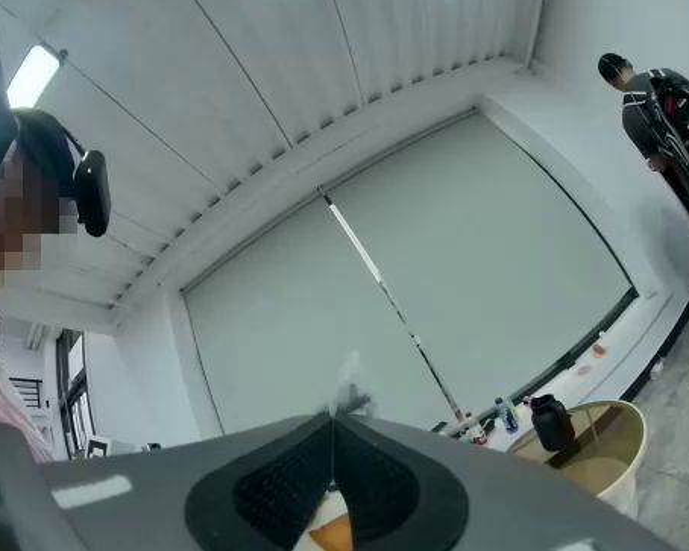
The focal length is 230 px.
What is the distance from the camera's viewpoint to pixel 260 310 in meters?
1.80

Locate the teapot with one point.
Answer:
(547,421)

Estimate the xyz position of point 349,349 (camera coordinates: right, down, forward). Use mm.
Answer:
(39, 510, 1516)

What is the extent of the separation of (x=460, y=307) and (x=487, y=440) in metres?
0.84

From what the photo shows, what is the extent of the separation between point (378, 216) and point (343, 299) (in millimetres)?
718

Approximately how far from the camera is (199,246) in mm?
1924

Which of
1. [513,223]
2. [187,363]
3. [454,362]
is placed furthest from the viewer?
[187,363]

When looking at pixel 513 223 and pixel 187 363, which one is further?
pixel 187 363

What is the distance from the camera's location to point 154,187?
4.921ft

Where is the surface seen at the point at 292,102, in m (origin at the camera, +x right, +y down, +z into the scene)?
(-0.392, -1.359, 1.567)

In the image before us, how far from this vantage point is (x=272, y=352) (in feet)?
5.45

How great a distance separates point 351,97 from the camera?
5.726 feet

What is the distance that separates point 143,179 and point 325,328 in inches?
73.17

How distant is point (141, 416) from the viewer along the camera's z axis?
1.56 m

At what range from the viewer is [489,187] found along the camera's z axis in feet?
5.42

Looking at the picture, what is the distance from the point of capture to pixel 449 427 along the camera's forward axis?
47.00 inches

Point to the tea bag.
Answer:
(346,383)

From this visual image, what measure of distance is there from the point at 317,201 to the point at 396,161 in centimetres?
78.2

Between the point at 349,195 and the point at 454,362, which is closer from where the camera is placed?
the point at 454,362
